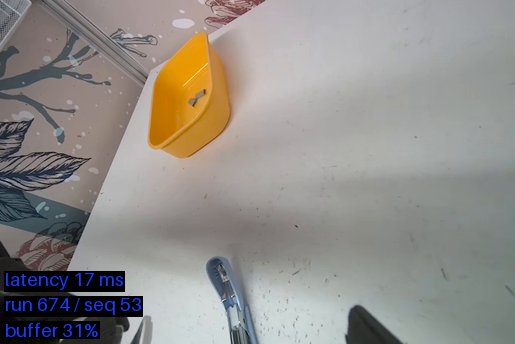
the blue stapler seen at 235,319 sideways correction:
Right: 0.8 cm.
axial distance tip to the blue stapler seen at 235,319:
11.4 cm.
